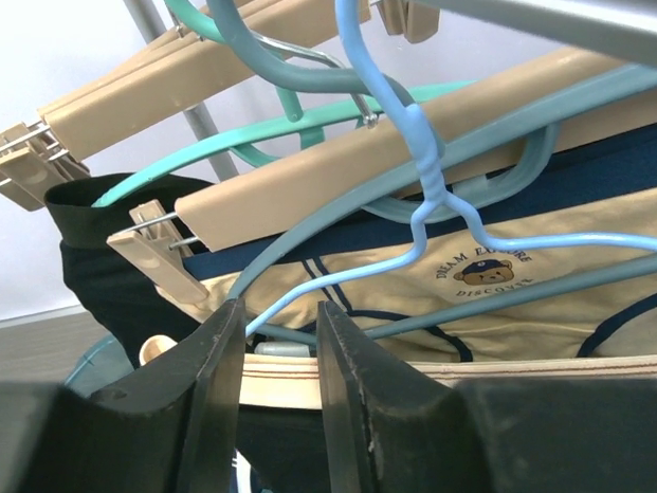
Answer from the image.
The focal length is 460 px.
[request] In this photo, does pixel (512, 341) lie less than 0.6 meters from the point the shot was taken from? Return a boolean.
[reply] True
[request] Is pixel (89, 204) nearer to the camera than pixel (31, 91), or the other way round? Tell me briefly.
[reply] Going with pixel (89, 204).
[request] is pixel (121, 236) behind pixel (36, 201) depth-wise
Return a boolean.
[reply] False
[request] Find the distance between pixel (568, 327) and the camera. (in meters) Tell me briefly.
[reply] That's 0.221 meters.
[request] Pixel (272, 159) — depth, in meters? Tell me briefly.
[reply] Pixel (272, 159) sits about 0.192 meters away.
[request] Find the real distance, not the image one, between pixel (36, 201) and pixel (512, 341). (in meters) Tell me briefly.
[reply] Roughly 0.269 meters.
